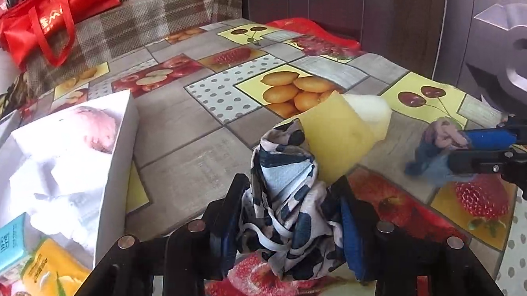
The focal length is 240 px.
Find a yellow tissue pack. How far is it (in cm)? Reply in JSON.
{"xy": [339, 138], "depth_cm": 13.0}
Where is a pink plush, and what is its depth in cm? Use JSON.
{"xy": [92, 124], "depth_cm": 19.2}
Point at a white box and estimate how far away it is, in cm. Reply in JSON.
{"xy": [125, 112], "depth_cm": 20.8}
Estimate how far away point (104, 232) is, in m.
0.108
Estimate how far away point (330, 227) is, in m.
0.090
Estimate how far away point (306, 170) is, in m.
0.092
